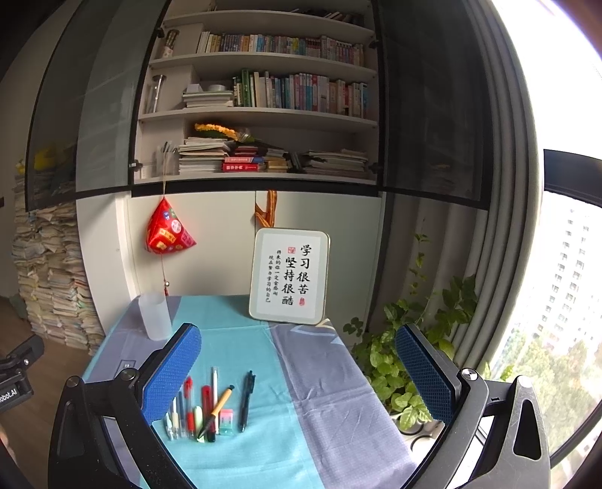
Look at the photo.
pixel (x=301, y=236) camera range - 23.4 in.
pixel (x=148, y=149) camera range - 28.9 in.
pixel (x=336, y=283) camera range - 39.5 in.
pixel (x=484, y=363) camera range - 18.4 in.
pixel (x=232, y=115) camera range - 30.5 in.
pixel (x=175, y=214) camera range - 28.3 in.
